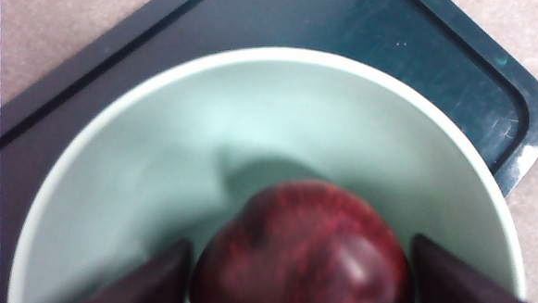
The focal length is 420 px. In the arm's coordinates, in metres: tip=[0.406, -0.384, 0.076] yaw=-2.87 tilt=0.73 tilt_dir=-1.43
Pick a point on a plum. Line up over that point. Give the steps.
Plum: pixel (301, 281)
Going straight down, the gripper lands at: (306, 248)
Gap right in the picture ≈ -0.005 m
Gap up in the picture ≈ -0.011 m
Picture right, in the arm's axes = (cos(yaw), sin(yaw)) = (cos(-2.87), sin(-2.87)) = (-0.963, -0.268)
Picture up, in the arm's axes = (-sin(yaw), cos(yaw)) = (0.268, -0.963)
Move = gap right × picture right + gap up × picture up = -0.005 × (-0.963, -0.268) + (-0.011) × (0.268, -0.963) = (0.002, 0.012) m
Target = tip + move = (0.406, -0.384) + (0.002, 0.012) = (0.408, -0.372) m
Length of the move = √(0.002² + 0.012²) = 0.012 m
Already lined up (within 0.02 m)? 0.012 < 0.02, so yes
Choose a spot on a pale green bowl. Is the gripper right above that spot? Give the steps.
Pale green bowl: pixel (278, 109)
Going straight down, the gripper lands at: (306, 248)
Gap right in the picture ≈ -0.009 m
Gap up in the picture ≈ 0.046 m
Picture right, in the arm's axes = (cos(yaw), sin(yaw)) = (cos(-2.87), sin(-2.87)) = (-0.963, -0.268)
Picture up, in the arm's axes = (-sin(yaw), cos(yaw)) = (0.268, -0.963)
Move = gap right × picture right + gap up × picture up = -0.009 × (-0.963, -0.268) + 0.046 × (0.268, -0.963) = (0.021, -0.042) m
Target = tip + move = (0.406, -0.384) + (0.021, -0.042) = (0.427, -0.426) m
Length of the move = √(0.021² + (-0.042)²) = 0.047 m
Lined up (within 0.02 m)? 0.047 ≥ 0.02, so no
